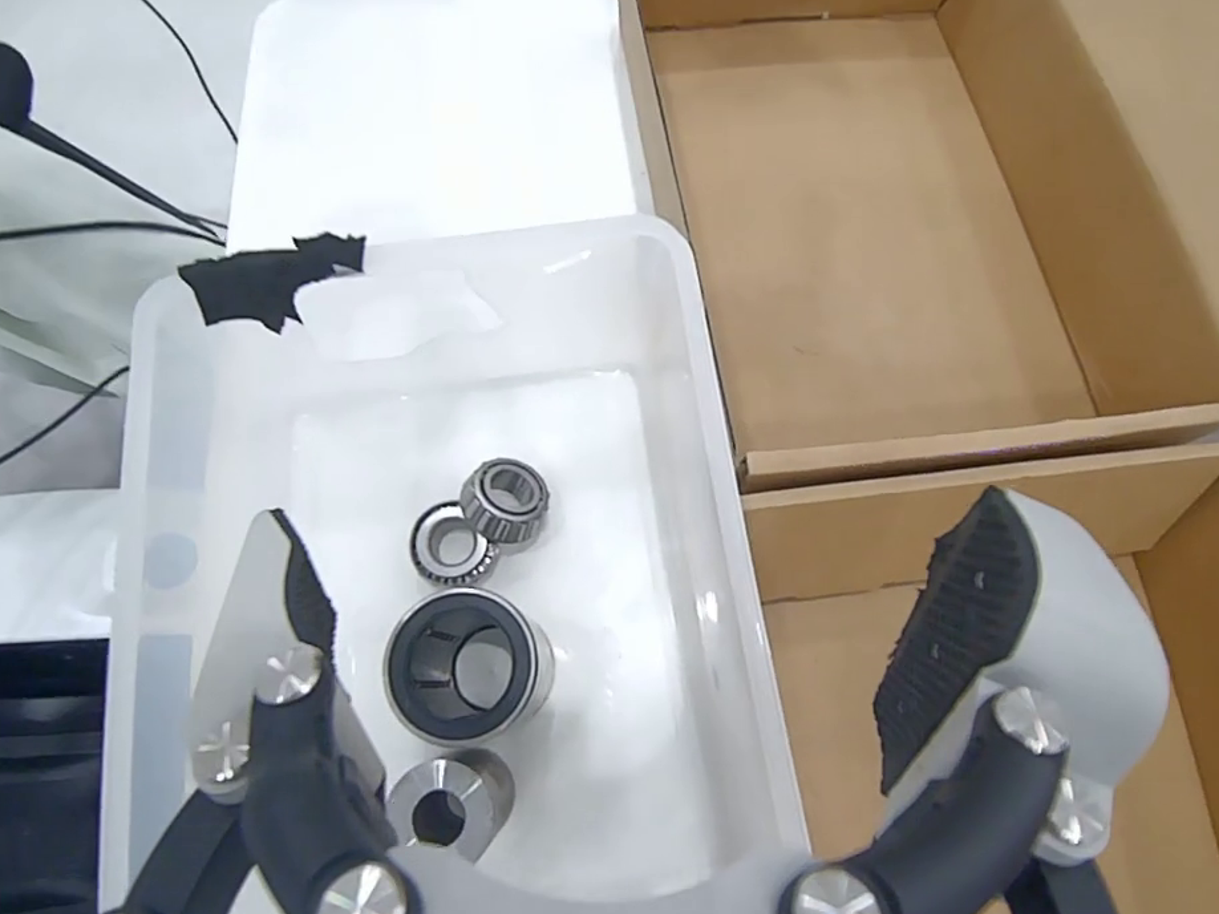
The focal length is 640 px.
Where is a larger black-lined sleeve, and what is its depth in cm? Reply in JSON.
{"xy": [470, 664], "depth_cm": 22.1}
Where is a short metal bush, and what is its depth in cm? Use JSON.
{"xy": [444, 811], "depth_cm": 21.0}
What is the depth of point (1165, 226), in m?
0.265
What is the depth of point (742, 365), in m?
0.309
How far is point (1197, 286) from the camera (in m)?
0.254
